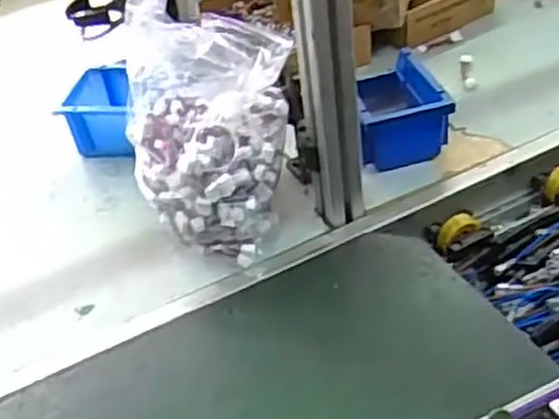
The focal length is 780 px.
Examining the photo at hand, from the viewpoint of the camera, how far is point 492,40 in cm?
103.5

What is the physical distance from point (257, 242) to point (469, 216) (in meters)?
0.225

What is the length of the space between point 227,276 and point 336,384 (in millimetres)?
175

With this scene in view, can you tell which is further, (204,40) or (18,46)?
(18,46)

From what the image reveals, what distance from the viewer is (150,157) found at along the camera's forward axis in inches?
29.37

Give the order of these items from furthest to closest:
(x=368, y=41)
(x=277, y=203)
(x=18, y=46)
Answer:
(x=18, y=46)
(x=368, y=41)
(x=277, y=203)

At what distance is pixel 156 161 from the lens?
2.431ft

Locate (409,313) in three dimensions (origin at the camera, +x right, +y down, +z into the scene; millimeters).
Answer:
(112, 90, 665)

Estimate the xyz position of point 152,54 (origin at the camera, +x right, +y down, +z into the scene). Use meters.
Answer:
(-0.120, -0.146, 0.743)

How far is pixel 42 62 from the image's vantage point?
1289 mm

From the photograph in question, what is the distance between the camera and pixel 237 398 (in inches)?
25.24

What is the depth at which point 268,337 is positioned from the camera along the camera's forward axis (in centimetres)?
68.5

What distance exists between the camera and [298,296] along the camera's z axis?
2.349ft

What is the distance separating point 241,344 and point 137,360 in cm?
9.2

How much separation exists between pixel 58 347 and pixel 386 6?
57.7 centimetres

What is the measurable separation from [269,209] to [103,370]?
0.230 m

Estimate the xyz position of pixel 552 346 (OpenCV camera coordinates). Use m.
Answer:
(0.241, 0.121, 0.676)

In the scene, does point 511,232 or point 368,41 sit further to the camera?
point 368,41

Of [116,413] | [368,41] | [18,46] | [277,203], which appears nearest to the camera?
[116,413]

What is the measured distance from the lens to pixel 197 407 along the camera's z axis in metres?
0.640

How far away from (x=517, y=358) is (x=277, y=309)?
0.216m

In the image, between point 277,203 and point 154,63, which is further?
point 277,203

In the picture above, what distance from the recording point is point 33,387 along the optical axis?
68.0cm
